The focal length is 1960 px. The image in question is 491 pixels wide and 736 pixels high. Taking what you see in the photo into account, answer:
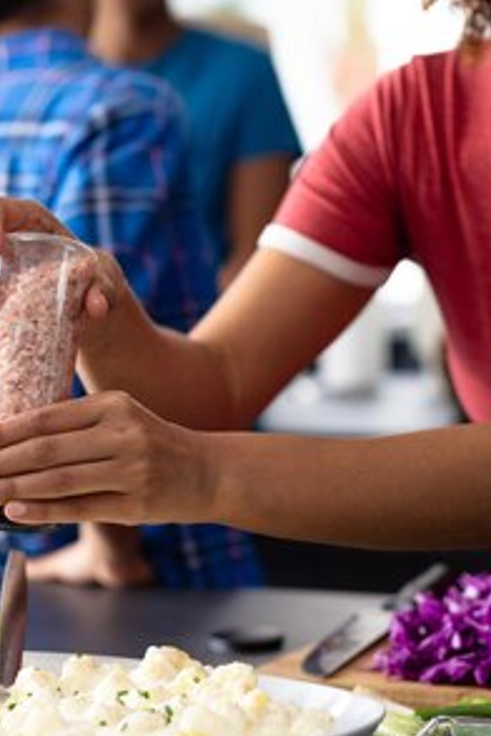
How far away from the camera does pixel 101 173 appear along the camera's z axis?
96.0 inches

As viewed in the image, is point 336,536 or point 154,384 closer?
point 336,536

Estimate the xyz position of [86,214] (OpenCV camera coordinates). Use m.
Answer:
(-0.20, -0.19, 2.43)

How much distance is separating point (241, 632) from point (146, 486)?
1.79ft

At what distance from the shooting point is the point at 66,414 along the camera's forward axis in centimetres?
142

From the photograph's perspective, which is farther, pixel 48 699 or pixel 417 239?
pixel 417 239

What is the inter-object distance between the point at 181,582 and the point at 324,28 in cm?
318

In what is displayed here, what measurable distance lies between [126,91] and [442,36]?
2.96 meters

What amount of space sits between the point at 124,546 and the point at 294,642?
1.28ft

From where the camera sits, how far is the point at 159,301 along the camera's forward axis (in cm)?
249

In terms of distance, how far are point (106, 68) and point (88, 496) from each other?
3.87 ft

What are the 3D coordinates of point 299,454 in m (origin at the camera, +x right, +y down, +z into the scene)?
(0.04, 0.07, 1.55)

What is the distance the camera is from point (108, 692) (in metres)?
1.35

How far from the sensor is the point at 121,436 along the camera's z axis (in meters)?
1.45

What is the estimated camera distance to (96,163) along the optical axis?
96.1 inches

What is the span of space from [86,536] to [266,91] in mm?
1558

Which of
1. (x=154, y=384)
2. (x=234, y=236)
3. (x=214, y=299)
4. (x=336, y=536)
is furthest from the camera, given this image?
(x=234, y=236)

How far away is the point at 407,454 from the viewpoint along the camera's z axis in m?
1.59

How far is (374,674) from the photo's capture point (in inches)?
70.5

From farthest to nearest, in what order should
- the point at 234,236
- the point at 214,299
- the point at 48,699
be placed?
the point at 234,236
the point at 214,299
the point at 48,699

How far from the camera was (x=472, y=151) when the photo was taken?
6.90ft

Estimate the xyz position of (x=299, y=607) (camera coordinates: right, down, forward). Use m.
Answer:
(0.06, 0.26, 2.17)

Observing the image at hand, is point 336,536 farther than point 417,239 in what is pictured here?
No
